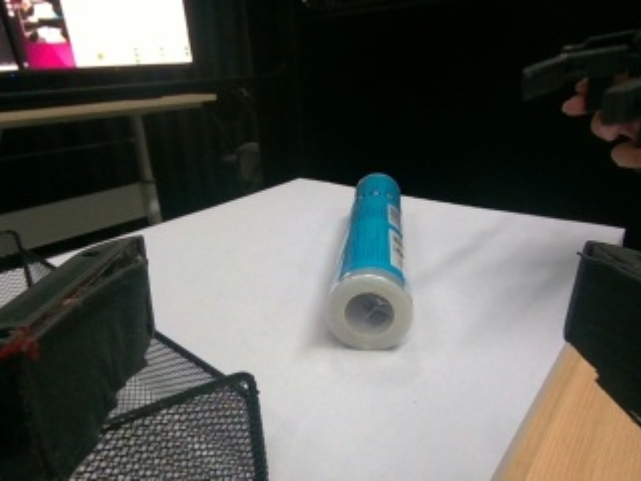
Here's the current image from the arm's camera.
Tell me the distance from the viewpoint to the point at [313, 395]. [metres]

0.269 m

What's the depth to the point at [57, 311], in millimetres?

64 mm

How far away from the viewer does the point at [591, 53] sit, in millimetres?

334 mm

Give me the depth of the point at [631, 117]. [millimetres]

277 mm

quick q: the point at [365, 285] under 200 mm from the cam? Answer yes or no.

no

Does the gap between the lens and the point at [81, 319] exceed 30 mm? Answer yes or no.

yes

